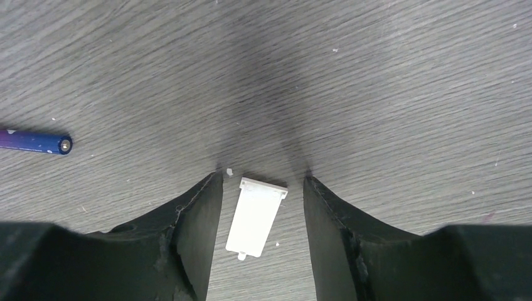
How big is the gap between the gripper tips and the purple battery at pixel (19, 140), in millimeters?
Around 128 mm
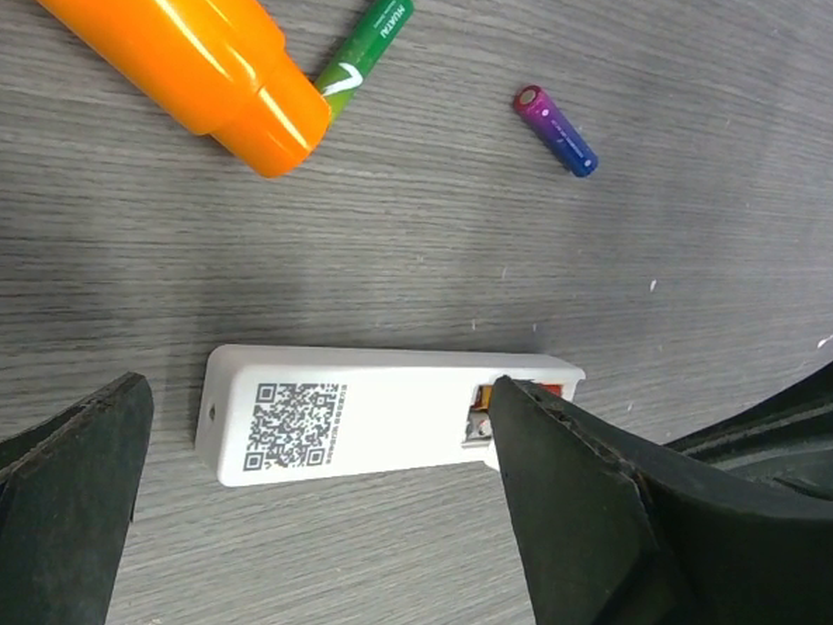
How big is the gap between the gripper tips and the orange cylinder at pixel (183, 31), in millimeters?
Around 85 mm
